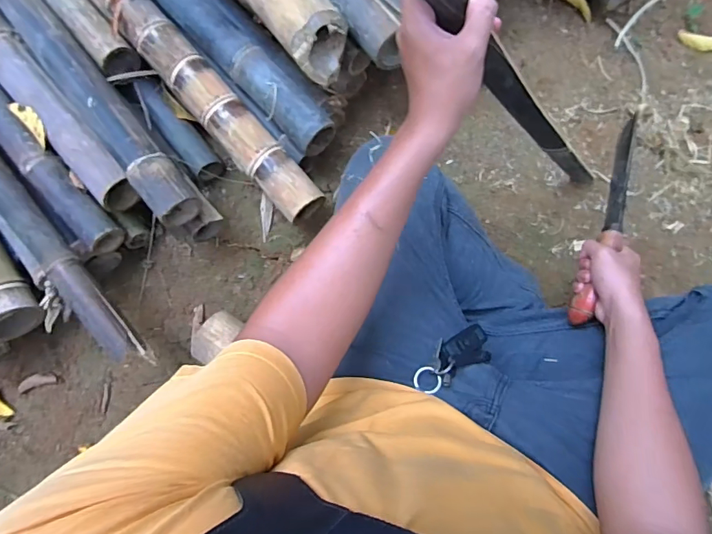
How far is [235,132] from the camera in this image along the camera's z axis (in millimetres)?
813

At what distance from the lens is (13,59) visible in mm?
890

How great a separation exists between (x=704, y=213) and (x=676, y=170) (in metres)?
0.090

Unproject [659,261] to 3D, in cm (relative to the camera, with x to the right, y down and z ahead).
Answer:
(53.4, -0.9, 77.6)

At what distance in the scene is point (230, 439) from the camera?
11.53 inches

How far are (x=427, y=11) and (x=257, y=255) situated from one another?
0.598 meters

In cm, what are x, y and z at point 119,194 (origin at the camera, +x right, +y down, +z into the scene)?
(-44.5, -13.6, 90.3)

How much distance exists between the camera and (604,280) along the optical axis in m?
0.550

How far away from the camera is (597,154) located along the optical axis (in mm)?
821

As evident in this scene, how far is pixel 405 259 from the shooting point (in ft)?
1.963

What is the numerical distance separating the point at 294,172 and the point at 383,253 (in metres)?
0.412

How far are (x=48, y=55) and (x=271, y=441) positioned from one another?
85.7 cm

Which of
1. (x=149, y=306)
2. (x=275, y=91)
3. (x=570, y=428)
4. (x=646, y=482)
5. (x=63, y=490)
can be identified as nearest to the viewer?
(x=63, y=490)

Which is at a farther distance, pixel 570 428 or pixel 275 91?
pixel 275 91

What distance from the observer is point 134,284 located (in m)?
0.941

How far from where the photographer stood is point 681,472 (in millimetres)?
405

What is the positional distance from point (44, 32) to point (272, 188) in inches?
18.88

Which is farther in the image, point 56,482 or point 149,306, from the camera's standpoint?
point 149,306

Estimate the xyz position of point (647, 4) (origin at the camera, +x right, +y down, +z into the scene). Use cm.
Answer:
(55.3, -49.3, 85.9)

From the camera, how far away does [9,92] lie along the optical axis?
892 mm

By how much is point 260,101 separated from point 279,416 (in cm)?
64.2

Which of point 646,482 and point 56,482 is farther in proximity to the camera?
point 646,482

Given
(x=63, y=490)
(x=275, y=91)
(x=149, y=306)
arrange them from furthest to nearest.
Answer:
1. (x=149, y=306)
2. (x=275, y=91)
3. (x=63, y=490)
